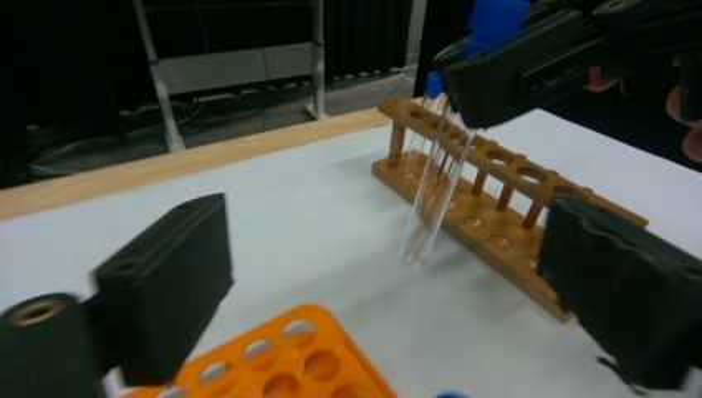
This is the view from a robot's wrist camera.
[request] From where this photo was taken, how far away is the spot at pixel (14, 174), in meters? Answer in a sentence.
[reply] From the lens, the spot at pixel (14, 174) is about 1.274 m away.
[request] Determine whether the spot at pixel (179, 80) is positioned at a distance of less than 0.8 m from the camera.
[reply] No.
